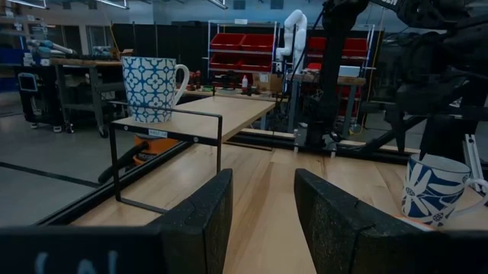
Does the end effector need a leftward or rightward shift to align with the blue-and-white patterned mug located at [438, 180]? Confirmed: right.
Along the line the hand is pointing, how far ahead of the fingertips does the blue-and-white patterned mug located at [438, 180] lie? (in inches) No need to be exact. Close to 10 in.
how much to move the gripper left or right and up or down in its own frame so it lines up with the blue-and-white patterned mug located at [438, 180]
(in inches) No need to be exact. Move the gripper 12 in right and 5 in down.
